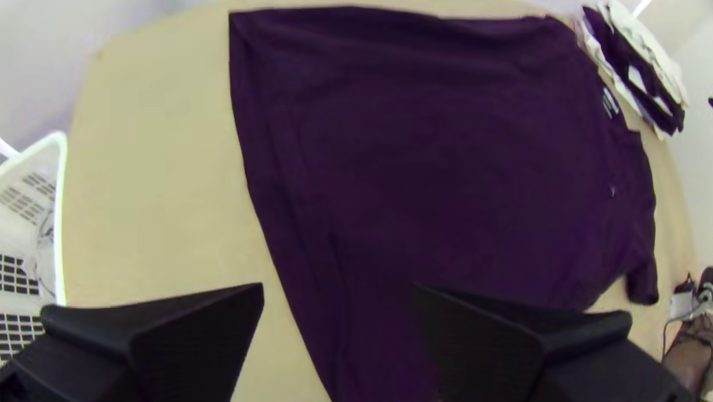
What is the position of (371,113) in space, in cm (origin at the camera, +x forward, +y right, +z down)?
(28.1, 1.5, -8.6)

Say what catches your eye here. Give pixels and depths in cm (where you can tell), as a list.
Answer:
- t-shirt (442,151): 28.0 cm
- white plastic basket (56,151)

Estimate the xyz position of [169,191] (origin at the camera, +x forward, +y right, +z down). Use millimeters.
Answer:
(238, -176, -11)

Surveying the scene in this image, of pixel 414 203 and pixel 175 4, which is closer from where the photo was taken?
pixel 414 203

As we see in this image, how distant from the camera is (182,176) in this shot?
24.4 centimetres

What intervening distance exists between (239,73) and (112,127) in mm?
168

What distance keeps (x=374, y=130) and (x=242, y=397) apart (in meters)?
0.271

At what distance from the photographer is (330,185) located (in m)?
0.256

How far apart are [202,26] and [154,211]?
0.256m

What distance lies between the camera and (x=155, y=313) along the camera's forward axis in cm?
5.2

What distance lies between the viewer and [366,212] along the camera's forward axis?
253mm

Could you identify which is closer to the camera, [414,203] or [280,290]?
[280,290]

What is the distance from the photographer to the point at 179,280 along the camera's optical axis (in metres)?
0.217

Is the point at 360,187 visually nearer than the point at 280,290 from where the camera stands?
No

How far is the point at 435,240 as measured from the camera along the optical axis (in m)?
0.254

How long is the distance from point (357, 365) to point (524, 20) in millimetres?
559

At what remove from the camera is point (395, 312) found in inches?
9.11

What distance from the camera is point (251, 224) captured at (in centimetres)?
24.1
